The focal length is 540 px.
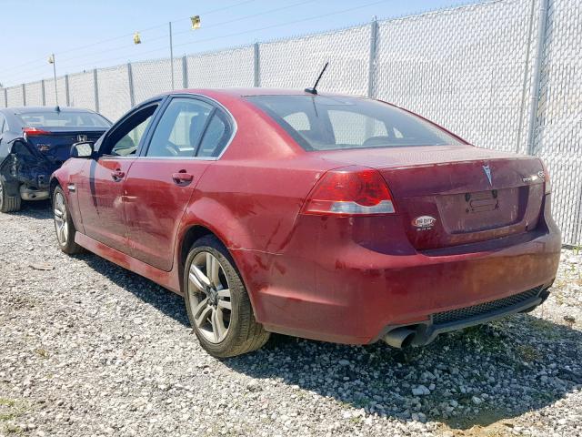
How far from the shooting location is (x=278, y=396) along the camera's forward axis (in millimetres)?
2850

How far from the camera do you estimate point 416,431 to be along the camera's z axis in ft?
8.26

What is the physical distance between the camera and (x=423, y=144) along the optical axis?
128 inches

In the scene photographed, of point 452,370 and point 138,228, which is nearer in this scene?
point 452,370

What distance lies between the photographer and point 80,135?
8062mm

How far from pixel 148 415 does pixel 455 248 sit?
171cm

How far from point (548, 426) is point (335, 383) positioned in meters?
1.05

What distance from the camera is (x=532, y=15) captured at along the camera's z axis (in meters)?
6.12

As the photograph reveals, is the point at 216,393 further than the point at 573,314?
No

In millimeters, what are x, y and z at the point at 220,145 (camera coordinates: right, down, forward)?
(-425, -442, 3275)

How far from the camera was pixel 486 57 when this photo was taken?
21.7ft

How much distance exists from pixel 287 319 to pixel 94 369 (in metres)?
1.28

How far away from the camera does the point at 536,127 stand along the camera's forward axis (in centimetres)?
619

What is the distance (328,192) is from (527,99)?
471cm

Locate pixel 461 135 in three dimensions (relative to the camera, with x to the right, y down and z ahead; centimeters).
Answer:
(219, -107, 696)

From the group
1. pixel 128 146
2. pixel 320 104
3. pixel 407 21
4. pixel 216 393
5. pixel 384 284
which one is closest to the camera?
pixel 384 284

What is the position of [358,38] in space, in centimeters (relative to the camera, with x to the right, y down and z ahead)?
(102, -270, 815)

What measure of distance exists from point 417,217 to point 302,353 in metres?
1.26

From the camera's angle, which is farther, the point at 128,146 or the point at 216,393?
the point at 128,146

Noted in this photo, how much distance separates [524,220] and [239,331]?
5.44 feet

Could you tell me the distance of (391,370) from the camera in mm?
3068

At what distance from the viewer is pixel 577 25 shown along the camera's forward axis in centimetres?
580

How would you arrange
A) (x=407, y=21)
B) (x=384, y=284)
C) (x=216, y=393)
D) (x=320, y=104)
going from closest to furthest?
1. (x=384, y=284)
2. (x=216, y=393)
3. (x=320, y=104)
4. (x=407, y=21)
